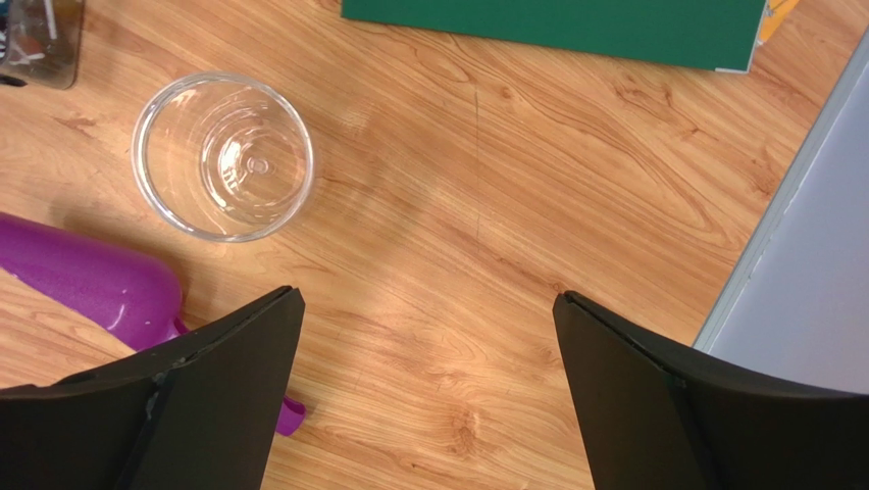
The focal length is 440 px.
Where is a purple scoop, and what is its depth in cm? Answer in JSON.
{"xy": [101, 278], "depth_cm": 25.2}
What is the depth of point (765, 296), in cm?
40.5
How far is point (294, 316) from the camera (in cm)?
14.1
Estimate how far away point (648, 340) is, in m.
0.094
